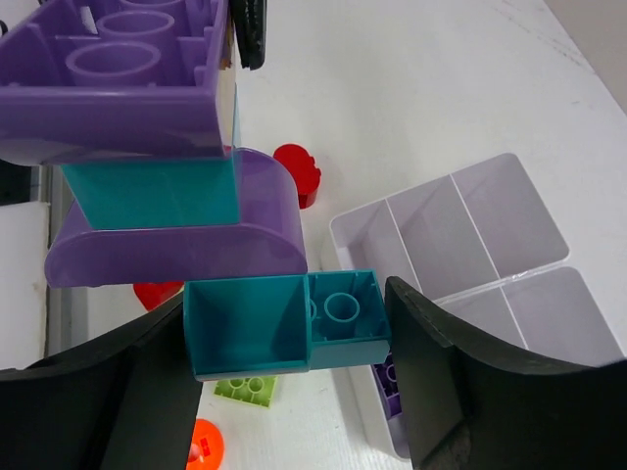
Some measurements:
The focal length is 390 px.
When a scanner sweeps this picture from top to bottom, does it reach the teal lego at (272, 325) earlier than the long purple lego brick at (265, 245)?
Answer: no
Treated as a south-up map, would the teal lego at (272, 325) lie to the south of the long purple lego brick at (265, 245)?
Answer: no
